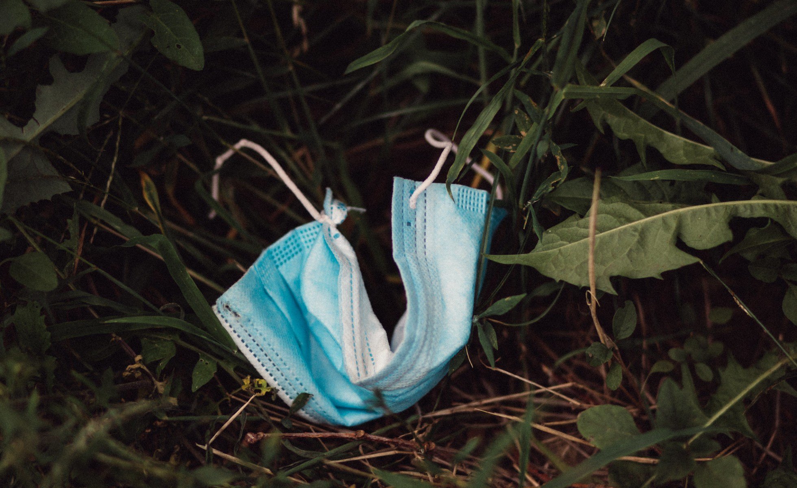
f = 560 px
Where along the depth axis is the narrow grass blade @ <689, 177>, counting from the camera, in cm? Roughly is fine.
21 cm
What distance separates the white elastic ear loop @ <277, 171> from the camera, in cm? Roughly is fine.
24 cm
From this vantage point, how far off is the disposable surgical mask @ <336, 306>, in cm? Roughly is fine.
23 cm
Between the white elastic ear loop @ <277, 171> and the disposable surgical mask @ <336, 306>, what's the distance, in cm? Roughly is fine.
6 cm
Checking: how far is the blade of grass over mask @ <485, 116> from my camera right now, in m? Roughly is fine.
0.21 m
